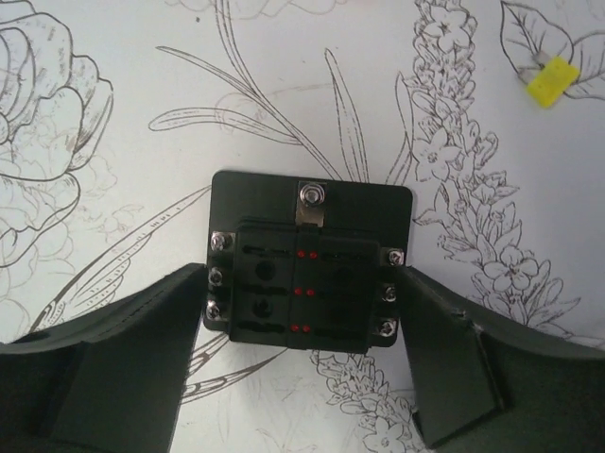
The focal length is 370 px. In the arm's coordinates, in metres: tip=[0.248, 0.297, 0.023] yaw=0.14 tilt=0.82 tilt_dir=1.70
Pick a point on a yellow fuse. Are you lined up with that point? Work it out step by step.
Yellow fuse: pixel (551, 82)
Where the gripper would land if lowered straight down: (291, 273)
Offset right in the picture ≈ 0.109 m
Offset up in the picture ≈ 0.079 m
Picture right, in the arm's axes = (cos(yaw), sin(yaw)) = (cos(0.14), sin(0.14)) = (0.990, 0.140)
Picture up, in the arm's axes = (-sin(yaw), cos(yaw)) = (-0.140, 0.990)
Move = offset right × picture right + offset up × picture up = 0.109 × (0.990, 0.140) + 0.079 × (-0.140, 0.990) = (0.097, 0.093) m
Goal = tip + move = (0.248, 0.297) + (0.097, 0.093) = (0.345, 0.390) m
Distance to move = √(0.097² + 0.093²) = 0.134 m
Lined up (within 0.02 m)? 0.134 ≥ 0.02, so no
